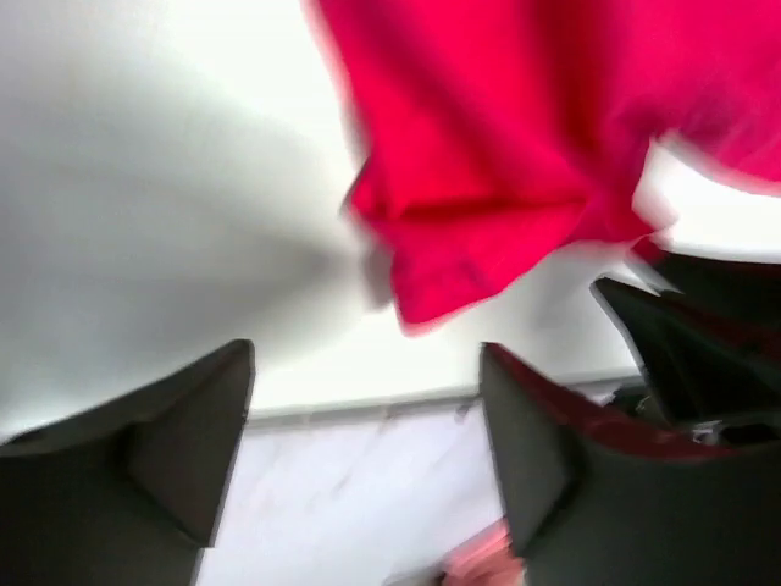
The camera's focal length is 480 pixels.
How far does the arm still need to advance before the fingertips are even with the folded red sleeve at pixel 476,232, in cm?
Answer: 6.5
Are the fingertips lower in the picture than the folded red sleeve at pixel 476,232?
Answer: yes
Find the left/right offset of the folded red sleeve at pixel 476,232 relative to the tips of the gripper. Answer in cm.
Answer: right 4.4
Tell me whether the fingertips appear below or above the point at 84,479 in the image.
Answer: above
